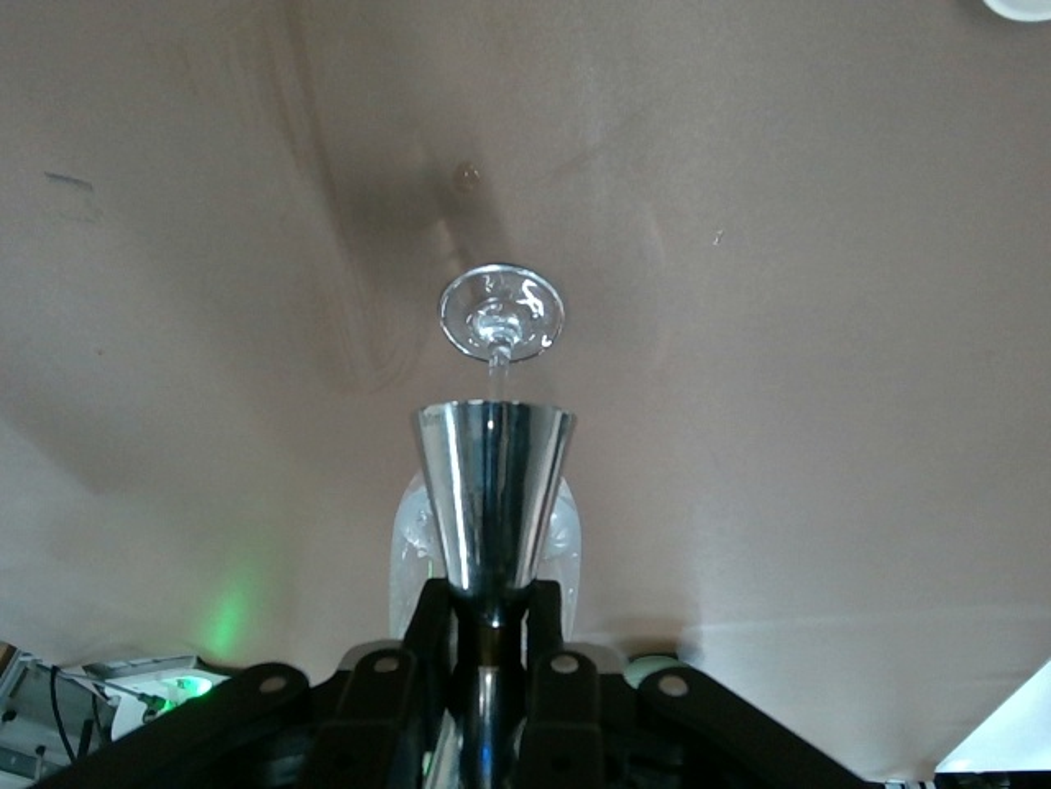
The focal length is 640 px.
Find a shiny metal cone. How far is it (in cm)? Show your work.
Position in the image: (490, 452)
Endpoints: (495, 401), (495, 625)
Apparent size = 625 − 401 = 224 px
True size ≈ 5.1 cm
Distance from the camera = focal length × true size ÷ apparent size = 640 × 5.1 ÷ 224 = 14.6 cm
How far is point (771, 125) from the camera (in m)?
0.275
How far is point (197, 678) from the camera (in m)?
0.758
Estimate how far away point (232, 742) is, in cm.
9.9
